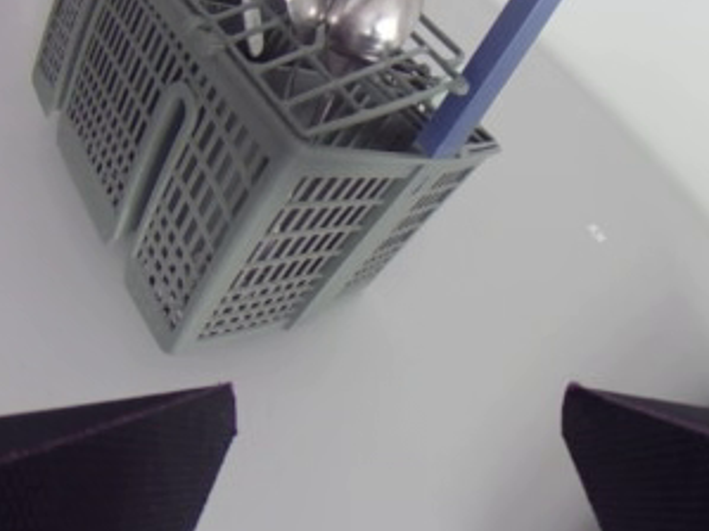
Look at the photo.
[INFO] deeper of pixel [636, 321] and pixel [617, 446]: pixel [636, 321]
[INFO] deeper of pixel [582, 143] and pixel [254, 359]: pixel [582, 143]
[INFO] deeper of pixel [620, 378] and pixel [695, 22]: pixel [695, 22]
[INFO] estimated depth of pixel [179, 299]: 21.9 cm
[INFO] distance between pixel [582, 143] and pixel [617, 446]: 57.4 cm
